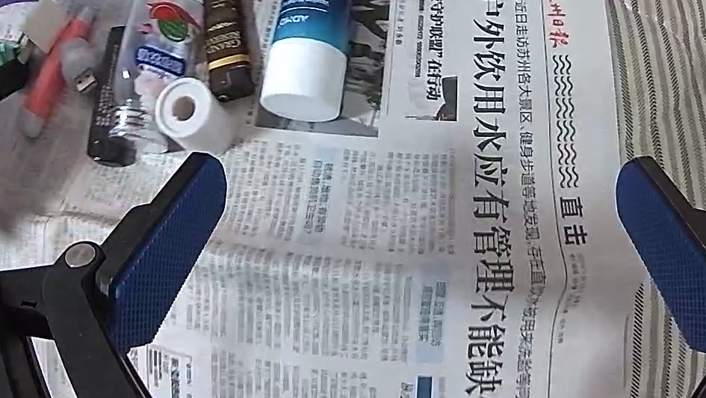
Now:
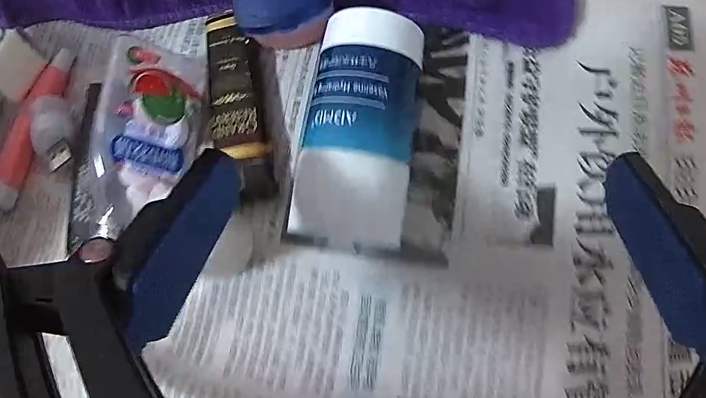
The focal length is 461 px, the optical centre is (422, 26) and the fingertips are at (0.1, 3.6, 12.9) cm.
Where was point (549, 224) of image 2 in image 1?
[453, 104]
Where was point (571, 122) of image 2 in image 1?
[468, 33]
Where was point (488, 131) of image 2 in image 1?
[406, 40]
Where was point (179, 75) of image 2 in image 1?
[184, 9]
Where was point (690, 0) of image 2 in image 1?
out of view
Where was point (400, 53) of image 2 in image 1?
out of view
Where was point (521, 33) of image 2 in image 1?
out of view
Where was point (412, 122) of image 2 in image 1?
[349, 35]
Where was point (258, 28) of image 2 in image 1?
out of view
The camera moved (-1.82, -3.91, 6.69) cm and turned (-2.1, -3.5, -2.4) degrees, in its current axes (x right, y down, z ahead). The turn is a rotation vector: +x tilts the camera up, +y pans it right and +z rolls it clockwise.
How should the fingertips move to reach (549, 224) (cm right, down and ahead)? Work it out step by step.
In image 1: (453, 104)
Lens distortion: too large to triangulate
Depth by eye: about 14.4 cm
Right of the camera: about 4.4 cm
Down from the camera: about 6.8 cm
Offset = (right, down, depth) - fingertips = (4.4, 6.8, 14.4) - (0.1, 3.6, 12.9) = (4.3, 3.2, 1.5) cm
Between the fingers? no
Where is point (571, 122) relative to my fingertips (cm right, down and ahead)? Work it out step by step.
In image 1: (468, 33)
Lens distortion: small
Corrected for the turn = (468, 33) rotated by (2.1, 3.5, 2.4) degrees = (497, 19)
Disparity in y = 19 - 122 = -103 px
Pixels from centre = 19 - 26 = -7 px
Depth = (focal length * move down - pixels from centre * move ahead) / disparity = (461 * (-3.91) - (-7) * 6.69) / (-103) = (-1802.51 - (-46.83)) / (-103) = -1755.68 / (-103) = 17.0 cm
Right of the camera: about 5.8 cm
Down from the camera: about 3.7 cm
Offset = (right, down, depth) - fingertips = (5.8, 3.7, 17.0) - (0.1, 3.6, 12.9) = (5.7, 0.1, 4.1) cm
Between the fingers? no
